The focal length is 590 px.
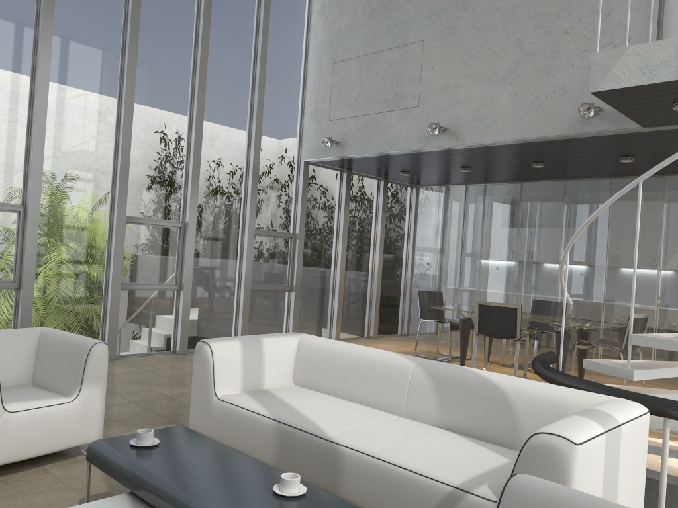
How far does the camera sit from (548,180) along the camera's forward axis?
8.80 m

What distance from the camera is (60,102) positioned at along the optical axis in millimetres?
6152

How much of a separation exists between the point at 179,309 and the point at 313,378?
11.8 ft

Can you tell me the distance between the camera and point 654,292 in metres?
7.76

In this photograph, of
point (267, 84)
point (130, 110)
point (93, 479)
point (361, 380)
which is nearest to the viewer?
point (93, 479)

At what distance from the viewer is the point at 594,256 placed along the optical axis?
8282mm

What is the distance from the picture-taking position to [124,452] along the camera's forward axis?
2588 millimetres

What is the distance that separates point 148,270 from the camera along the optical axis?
22.8ft

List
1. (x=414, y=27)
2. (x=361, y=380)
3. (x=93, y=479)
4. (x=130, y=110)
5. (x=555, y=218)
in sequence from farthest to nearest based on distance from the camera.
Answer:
(x=555, y=218)
(x=414, y=27)
(x=130, y=110)
(x=361, y=380)
(x=93, y=479)

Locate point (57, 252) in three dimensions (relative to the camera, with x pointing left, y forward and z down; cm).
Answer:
(297, 620, -2)

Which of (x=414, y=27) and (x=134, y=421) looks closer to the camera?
(x=134, y=421)

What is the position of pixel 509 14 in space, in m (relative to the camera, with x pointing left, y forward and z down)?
(-1.84, 6.35, -2.59)

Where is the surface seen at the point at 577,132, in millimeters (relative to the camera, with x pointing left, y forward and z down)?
(-2341, 5774, -1195)

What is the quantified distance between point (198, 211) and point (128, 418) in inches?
137

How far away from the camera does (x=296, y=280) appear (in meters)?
8.51

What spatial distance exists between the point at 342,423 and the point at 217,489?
1148mm

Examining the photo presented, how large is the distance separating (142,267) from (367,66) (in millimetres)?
3855

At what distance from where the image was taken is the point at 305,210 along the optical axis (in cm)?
857

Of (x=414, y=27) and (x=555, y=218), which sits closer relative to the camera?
(x=414, y=27)

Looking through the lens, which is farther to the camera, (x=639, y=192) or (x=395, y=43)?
(x=395, y=43)

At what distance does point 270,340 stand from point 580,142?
400 centimetres

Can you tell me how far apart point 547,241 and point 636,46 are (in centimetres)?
483

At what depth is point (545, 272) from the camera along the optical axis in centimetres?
879
